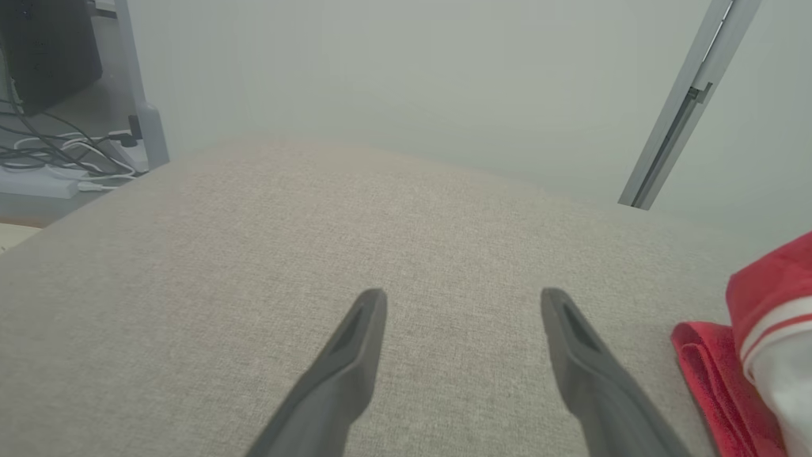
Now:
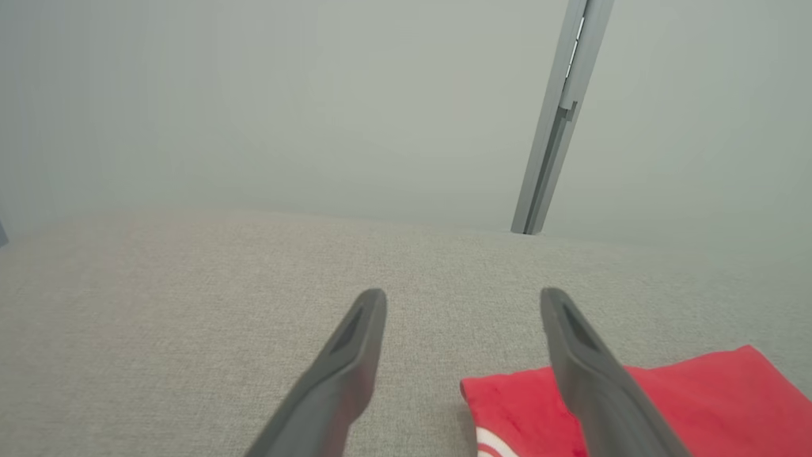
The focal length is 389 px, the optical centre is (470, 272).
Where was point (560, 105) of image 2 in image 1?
[693, 86]
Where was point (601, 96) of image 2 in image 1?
[738, 82]
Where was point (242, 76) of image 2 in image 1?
[391, 32]
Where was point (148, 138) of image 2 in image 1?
[301, 82]
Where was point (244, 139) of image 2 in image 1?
[382, 92]
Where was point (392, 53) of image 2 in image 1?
[532, 20]
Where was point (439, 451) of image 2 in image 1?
hidden
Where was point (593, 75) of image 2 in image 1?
[734, 59]
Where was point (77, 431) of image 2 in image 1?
[293, 290]
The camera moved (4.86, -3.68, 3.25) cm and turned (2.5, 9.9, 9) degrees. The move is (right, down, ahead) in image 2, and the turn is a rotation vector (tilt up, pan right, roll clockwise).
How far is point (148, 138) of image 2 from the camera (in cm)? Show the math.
Match in image 1: (301, 82)
Lens distortion: too large to triangulate
Depth by eye ≈ 58.5 cm
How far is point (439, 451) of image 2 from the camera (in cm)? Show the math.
Match in image 1: hidden, so can't triangulate
Depth by eye ≈ 19.9 cm
